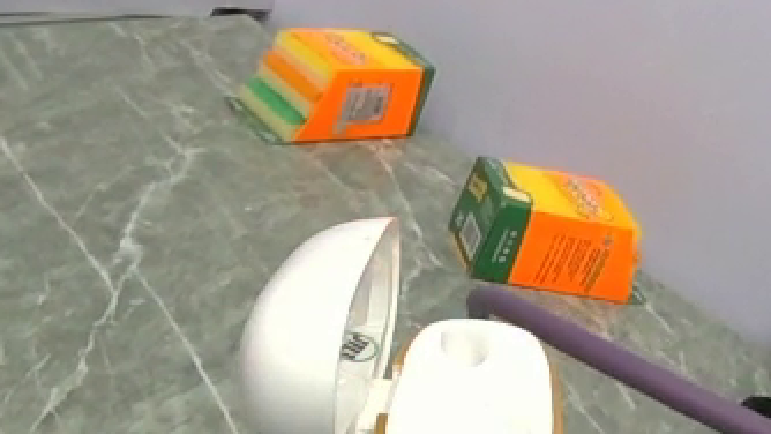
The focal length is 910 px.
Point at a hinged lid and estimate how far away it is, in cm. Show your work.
Position in the image: (319, 328)
Edges: (243, 332), (389, 351)
Apparent span = sqrt((389 - 243)**2 + (351 - 332)**2) = 147 px
Physical span ~ 2.1 cm
Depth = focal length * physical span / apparent span = 910 * 2.1 / 147 = 13.0 cm
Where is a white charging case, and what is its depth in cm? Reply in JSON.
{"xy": [462, 421], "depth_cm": 12.5}
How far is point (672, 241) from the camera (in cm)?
82.5
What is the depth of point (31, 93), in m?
0.646
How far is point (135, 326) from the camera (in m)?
0.499
